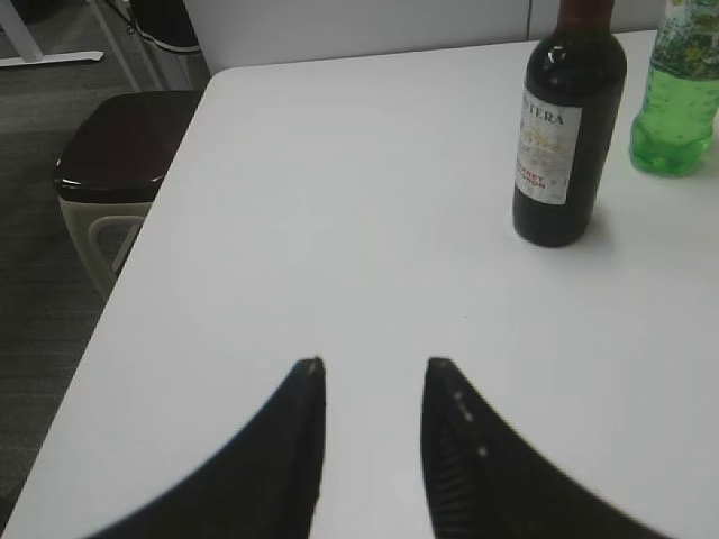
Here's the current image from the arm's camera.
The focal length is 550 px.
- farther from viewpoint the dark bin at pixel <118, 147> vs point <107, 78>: point <107, 78>
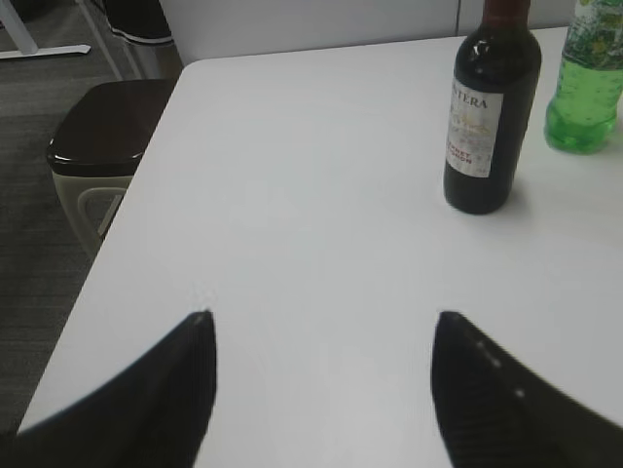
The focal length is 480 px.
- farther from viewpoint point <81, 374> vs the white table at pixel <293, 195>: the white table at pixel <293, 195>
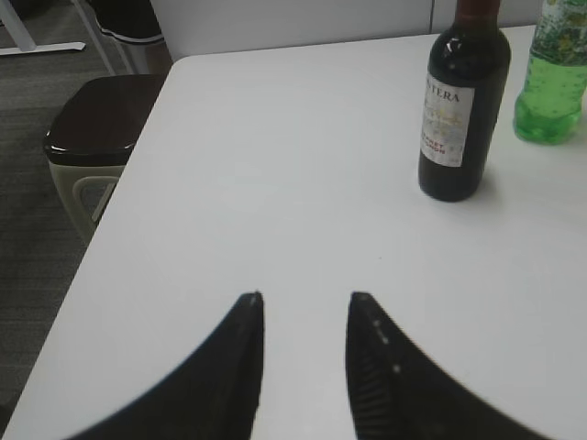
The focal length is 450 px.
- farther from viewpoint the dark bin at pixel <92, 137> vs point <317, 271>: the dark bin at pixel <92, 137>
